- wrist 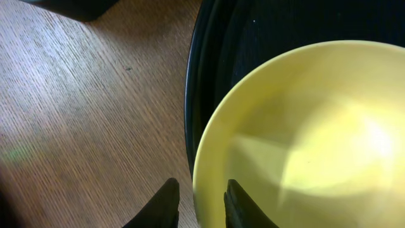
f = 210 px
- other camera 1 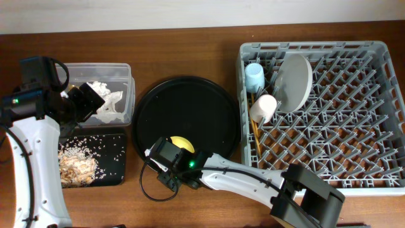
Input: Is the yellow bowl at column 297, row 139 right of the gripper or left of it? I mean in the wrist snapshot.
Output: right
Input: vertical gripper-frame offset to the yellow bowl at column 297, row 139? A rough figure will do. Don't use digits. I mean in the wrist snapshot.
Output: up by nine millimetres
